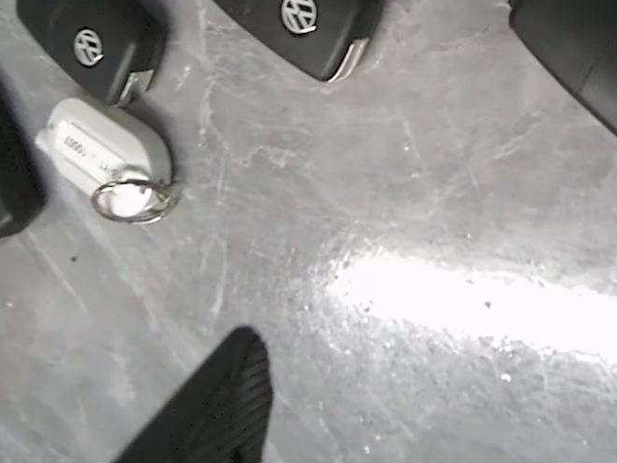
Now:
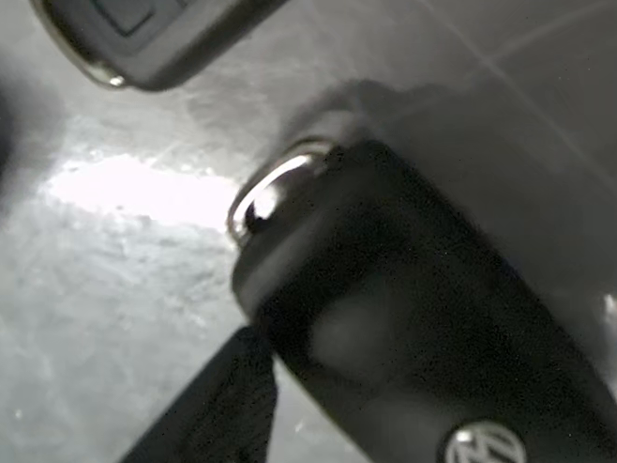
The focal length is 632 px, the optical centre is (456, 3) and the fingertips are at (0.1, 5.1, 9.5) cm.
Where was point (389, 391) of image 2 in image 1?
[600, 66]
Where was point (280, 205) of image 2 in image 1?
out of view
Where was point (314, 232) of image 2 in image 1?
out of view
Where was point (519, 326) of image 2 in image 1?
out of view
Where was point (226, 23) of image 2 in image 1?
out of view
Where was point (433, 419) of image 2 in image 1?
out of view
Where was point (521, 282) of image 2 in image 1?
out of view
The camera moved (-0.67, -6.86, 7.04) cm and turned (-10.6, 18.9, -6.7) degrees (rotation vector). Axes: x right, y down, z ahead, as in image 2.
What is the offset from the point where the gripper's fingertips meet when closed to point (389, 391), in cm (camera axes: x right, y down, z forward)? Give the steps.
Same point in image 1: (600, 66)
Lens distortion: small
Corrected for the turn = (600, 66) rotated by (10.6, -18.9, 6.7) degrees = (387, -48)
Shift in y = -48 - 391 = -439 px
Pixels from centre = -48 - 3 = -51 px
Depth = (focal length * move down - pixels from centre * move ahead) / shift = (632 * (-6.86) - (-51) * 7.04) / (-439) = (-4335.52 - (-359.04)) / (-439) = -3976.48 / (-439) = 9.1 cm
Right of the camera ~ -1.0 cm
Down from the camera ~ 5.2 cm
From the fingertips = (right, down, depth) - fingertips = (-1.0, 5.2, 9.1) - (0.1, 5.1, 9.5) = (-1.1, 0.1, -0.4) cm
Between the fingers? yes
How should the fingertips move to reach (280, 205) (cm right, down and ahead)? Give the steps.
Same point in image 1: out of view, so can't triangulate
Depth by eye ~ 9.4 cm
Right of the camera ~ -2.6 cm
Down from the camera ~ 2.8 cm
From the fingertips = (right, down, depth) - fingertips = (-2.6, 2.8, 9.4) - (0.1, 5.1, 9.5) = (-2.7, -2.3, -0.1) cm
Between the fingers? no
